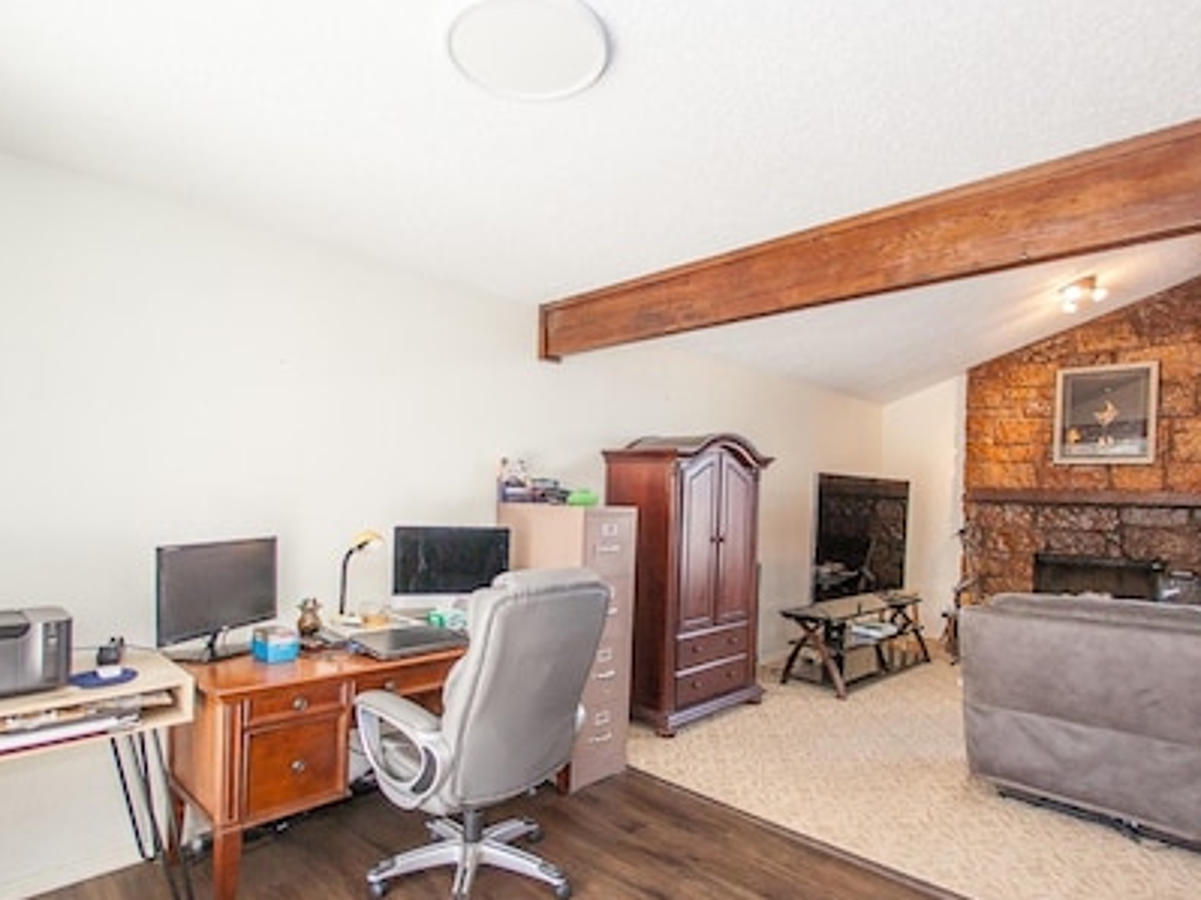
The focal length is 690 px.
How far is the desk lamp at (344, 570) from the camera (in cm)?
299.4
